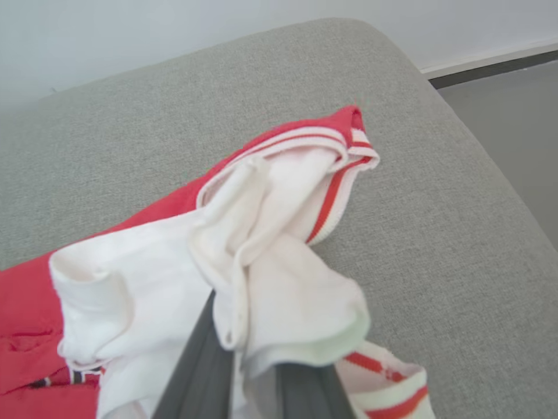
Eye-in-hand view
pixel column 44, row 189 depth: 24 cm.
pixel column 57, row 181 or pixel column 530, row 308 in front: Pixel column 530, row 308.
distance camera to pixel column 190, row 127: 26 cm.
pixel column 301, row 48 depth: 31 cm.
